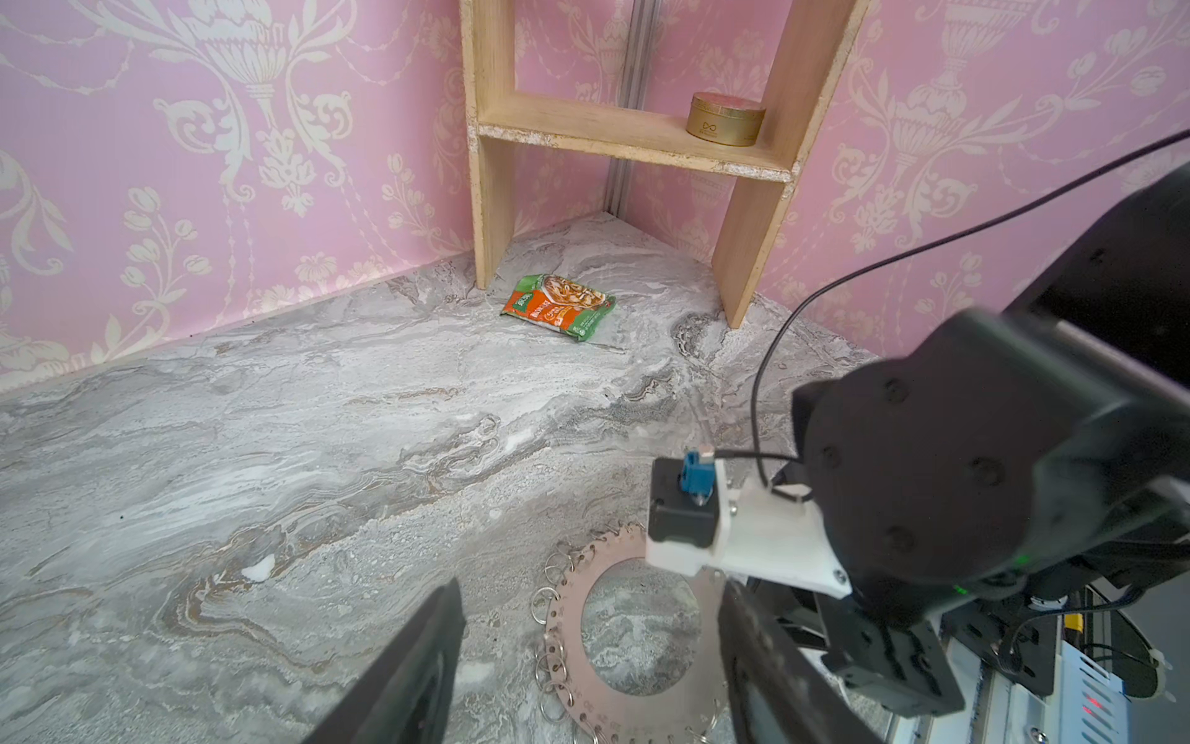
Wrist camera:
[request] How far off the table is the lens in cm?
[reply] 34.5
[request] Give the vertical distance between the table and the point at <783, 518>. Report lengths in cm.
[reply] 17.8
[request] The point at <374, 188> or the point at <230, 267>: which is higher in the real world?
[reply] point at <374, 188>
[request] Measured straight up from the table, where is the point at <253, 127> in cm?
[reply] 19.1
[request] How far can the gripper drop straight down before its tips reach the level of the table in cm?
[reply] 24.6
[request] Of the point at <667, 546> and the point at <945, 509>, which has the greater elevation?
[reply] point at <945, 509>
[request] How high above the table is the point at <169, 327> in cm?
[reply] 0.0
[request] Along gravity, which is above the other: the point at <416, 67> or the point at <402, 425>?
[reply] point at <416, 67>
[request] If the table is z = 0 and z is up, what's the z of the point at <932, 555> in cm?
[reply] 24.8
